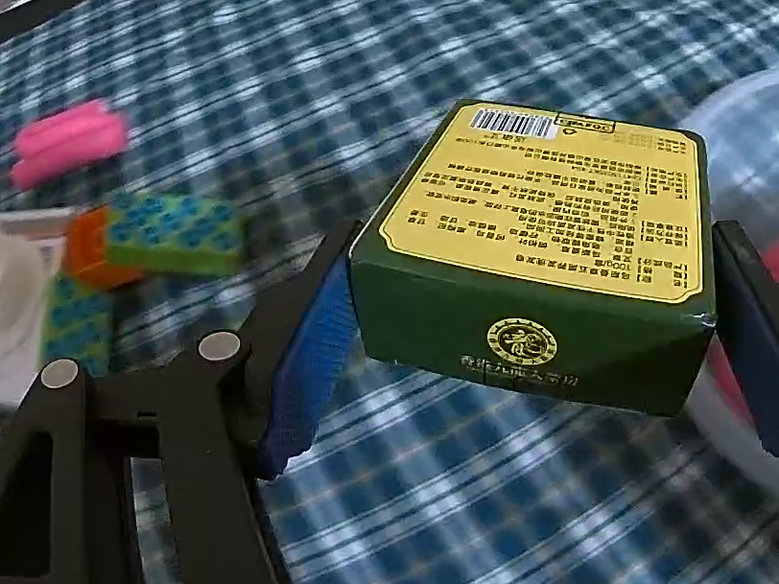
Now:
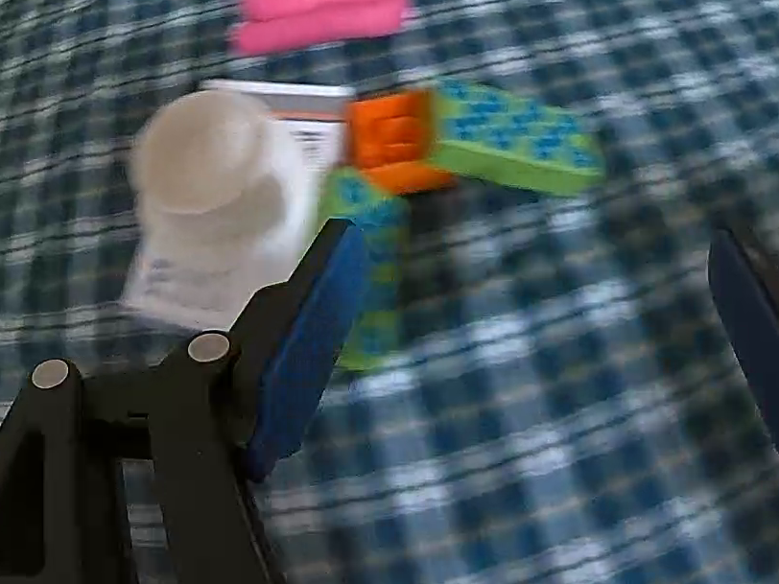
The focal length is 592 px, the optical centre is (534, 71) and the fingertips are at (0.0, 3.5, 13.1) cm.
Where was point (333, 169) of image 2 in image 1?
[58, 273]
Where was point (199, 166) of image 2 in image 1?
out of view
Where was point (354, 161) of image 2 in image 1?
[68, 267]
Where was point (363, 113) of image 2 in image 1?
[75, 228]
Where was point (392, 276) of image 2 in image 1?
[102, 353]
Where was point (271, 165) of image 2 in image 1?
[18, 277]
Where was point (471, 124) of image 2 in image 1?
[128, 227]
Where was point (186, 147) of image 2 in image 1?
out of view
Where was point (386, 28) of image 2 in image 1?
[113, 149]
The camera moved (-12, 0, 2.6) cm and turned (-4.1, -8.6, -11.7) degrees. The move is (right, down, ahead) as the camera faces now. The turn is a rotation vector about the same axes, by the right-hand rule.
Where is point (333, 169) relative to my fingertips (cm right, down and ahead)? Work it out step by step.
Match in image 1: (58, 273)
Lens distortion: too large to triangulate
Depth by eye ≈ 18.7 cm
Right of the camera ≈ -6.7 cm
Down from the camera ≈ 3.3 cm
From the fingertips = (right, down, depth) − fingertips = (-6.7, 3.3, 18.7) − (0.0, 3.5, 13.1) = (-6.7, -0.2, 5.6) cm
If I closed now, would that point be between the fingertips? no
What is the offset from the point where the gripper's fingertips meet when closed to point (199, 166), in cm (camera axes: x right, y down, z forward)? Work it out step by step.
Match in image 1: out of view, so can't triangulate
Depth by eye ≈ 16.6 cm
Right of the camera ≈ -10.7 cm
Down from the camera ≈ 3.1 cm
From the fingertips = (right, down, depth) − fingertips = (-10.7, 3.1, 16.6) − (0.0, 3.5, 13.1) = (-10.7, -0.4, 3.5) cm
If I closed now, would that point be between the fingertips? no
